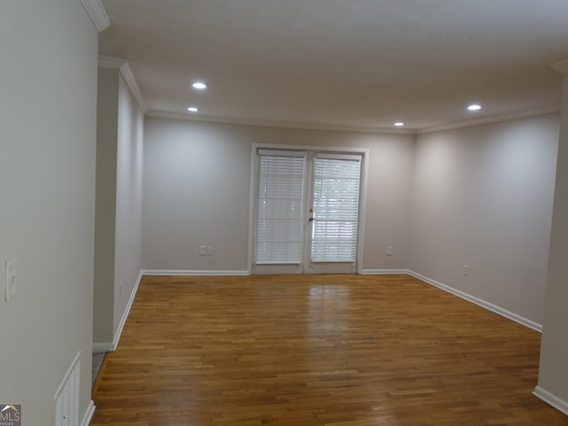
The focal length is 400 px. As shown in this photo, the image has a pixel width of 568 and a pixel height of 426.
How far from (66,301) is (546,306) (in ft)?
10.2

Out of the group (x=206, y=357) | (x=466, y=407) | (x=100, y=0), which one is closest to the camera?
(x=100, y=0)

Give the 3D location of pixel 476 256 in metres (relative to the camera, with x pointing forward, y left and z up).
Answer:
(5.33, -2.52, -0.57)

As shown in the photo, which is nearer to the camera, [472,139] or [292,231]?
[472,139]

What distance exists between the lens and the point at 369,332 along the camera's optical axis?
411 centimetres

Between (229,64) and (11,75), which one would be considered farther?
(229,64)

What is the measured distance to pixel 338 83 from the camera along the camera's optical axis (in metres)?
3.65

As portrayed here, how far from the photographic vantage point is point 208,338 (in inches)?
147

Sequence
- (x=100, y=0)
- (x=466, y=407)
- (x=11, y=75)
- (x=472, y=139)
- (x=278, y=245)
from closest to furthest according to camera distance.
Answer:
(x=11, y=75) < (x=100, y=0) < (x=466, y=407) < (x=472, y=139) < (x=278, y=245)

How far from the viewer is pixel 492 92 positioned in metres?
3.78

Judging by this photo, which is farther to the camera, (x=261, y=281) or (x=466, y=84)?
(x=261, y=281)

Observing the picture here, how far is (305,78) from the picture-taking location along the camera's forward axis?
351cm

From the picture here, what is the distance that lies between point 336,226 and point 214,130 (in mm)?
2487

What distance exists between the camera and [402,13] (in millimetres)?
2135

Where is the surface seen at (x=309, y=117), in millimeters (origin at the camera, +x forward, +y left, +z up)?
(5669, -362, 1334)

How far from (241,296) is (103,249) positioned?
2.28m

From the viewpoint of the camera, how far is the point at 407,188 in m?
6.82

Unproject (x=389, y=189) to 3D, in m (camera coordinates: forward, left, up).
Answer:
(6.75, -1.75, 0.39)

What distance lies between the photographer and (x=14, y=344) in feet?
4.09

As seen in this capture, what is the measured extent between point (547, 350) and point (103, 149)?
12.0ft

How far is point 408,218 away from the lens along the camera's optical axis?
6.85 metres

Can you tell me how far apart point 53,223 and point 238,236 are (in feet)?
15.3

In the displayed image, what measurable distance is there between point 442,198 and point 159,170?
165 inches
